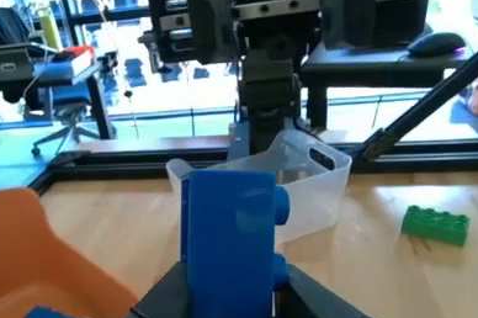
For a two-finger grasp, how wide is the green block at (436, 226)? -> 35 millimetres.
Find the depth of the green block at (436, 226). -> 446 millimetres.
